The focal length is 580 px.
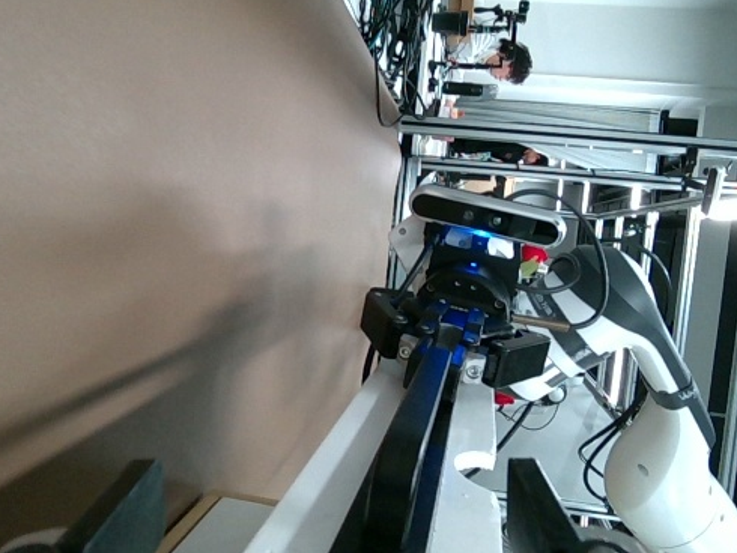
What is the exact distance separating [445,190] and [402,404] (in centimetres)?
24.6

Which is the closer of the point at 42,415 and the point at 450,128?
the point at 42,415

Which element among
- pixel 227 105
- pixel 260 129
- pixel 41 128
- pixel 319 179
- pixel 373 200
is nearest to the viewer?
pixel 41 128

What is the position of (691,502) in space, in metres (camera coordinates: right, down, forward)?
(0.342, 0.240, 0.622)

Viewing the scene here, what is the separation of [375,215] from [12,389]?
3.247 ft

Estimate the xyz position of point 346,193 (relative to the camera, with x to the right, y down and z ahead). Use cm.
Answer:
(-3.4, -13.1, 90.7)

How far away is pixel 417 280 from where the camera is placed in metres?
0.48

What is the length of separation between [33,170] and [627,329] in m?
0.54

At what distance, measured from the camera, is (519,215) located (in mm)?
426

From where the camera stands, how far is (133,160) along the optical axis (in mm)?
326

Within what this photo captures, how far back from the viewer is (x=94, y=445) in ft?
1.06

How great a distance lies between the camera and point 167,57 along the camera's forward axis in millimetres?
346

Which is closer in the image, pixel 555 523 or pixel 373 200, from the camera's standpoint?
pixel 555 523

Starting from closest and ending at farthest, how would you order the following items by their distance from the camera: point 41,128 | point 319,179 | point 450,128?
1. point 41,128
2. point 319,179
3. point 450,128

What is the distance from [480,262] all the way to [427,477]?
9.06 inches

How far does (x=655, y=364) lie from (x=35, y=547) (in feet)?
2.01

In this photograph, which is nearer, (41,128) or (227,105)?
(41,128)

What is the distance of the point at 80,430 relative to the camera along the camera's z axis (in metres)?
0.31

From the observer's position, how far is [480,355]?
14.09 inches

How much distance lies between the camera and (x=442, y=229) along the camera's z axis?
45.4cm

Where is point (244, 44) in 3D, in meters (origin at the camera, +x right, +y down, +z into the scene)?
(-0.098, -0.184, 0.453)

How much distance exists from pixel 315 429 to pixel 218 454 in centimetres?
37.4

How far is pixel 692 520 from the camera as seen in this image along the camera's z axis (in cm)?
62.2
